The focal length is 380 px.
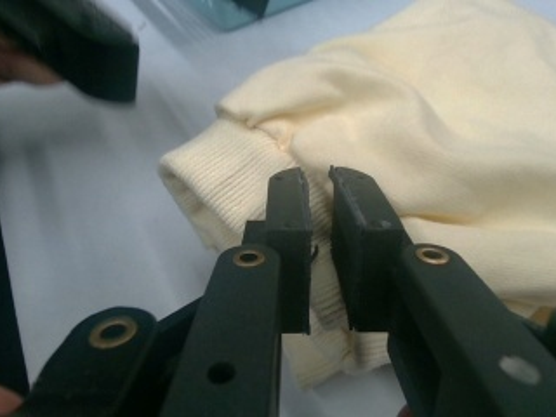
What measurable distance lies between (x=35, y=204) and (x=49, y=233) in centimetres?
2.6

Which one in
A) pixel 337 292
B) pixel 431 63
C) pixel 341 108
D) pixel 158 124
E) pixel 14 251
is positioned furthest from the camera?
pixel 158 124

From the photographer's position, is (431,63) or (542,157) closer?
(542,157)

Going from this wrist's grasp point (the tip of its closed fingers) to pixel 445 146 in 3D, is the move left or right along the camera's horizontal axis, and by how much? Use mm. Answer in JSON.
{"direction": "right", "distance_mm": 32}

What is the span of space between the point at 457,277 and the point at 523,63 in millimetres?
124

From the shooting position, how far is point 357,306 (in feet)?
0.26

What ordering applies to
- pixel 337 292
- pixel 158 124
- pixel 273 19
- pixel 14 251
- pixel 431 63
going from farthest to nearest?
pixel 273 19
pixel 158 124
pixel 14 251
pixel 431 63
pixel 337 292

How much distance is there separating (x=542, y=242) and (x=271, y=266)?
72 mm

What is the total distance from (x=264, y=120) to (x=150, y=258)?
3.85 inches

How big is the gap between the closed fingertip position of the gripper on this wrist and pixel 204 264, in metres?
0.08

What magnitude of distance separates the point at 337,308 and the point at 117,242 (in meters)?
0.13

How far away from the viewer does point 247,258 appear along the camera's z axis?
7.4cm

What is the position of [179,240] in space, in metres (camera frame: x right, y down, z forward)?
(-0.046, 0.015, 0.180)

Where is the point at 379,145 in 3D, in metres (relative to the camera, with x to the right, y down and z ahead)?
(0.028, -0.018, 0.104)

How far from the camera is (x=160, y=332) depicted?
0.06 metres

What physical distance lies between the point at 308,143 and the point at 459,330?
6.5cm

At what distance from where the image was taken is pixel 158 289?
165mm

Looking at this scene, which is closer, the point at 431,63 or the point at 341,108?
the point at 341,108

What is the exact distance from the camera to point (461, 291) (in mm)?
61

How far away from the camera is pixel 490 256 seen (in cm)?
9.0

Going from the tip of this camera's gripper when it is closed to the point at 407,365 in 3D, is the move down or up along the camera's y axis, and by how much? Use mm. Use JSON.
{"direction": "down", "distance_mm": 24}

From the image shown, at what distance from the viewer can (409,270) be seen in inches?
2.70

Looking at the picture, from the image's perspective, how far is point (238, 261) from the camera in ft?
0.24

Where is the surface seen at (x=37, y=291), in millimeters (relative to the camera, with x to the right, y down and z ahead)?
(-108, 37, 172)

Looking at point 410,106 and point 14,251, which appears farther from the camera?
point 14,251

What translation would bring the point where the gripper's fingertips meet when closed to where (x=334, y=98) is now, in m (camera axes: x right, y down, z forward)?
(0.004, -0.040, 0.002)

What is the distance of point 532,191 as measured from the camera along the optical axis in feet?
0.32
